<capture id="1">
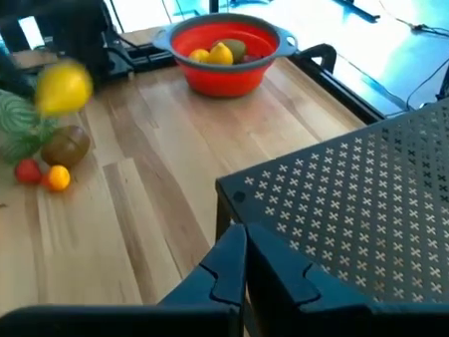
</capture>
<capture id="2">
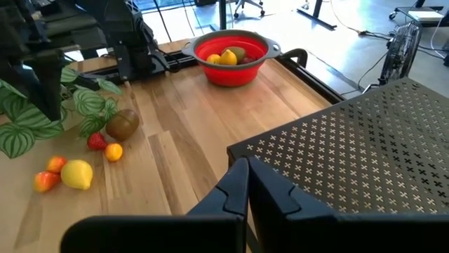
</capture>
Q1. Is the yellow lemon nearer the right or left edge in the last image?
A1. left

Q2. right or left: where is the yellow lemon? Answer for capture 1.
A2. left

